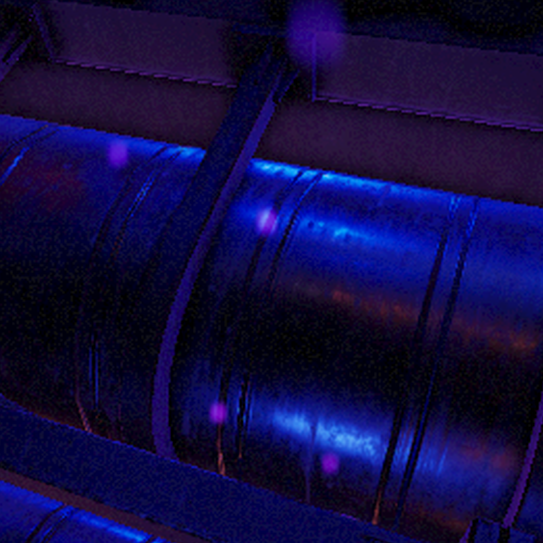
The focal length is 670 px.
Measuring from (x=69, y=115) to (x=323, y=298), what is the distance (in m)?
2.46

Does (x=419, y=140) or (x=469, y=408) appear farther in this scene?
(x=419, y=140)

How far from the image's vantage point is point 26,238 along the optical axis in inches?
119

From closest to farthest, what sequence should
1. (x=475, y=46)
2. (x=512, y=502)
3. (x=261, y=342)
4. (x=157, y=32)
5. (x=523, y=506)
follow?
(x=523, y=506), (x=512, y=502), (x=261, y=342), (x=475, y=46), (x=157, y=32)

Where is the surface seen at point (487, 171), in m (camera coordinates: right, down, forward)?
(1.11, -0.50, 3.57)

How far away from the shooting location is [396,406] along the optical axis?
2552 mm

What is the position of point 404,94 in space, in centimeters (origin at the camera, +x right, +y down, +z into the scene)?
(63, -83, 330)

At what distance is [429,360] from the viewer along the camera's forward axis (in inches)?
99.3

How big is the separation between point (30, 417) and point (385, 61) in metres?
2.22

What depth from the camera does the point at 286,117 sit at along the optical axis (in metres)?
3.73

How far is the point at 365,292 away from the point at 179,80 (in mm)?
1820

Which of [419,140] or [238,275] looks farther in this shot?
[419,140]

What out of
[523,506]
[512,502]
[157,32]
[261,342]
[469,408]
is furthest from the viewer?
[157,32]

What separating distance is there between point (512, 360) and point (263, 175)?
1.39 meters

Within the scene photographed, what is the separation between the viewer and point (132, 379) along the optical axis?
255cm

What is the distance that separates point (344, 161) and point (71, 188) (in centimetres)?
153

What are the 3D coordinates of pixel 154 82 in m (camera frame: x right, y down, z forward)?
(-0.67, -1.05, 3.85)

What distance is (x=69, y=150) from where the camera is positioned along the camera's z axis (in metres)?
3.32

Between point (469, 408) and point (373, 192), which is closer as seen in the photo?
point (469, 408)

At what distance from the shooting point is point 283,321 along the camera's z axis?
2676mm

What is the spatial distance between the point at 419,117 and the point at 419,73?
305mm

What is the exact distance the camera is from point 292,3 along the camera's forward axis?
10.4ft

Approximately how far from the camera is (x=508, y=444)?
244 cm
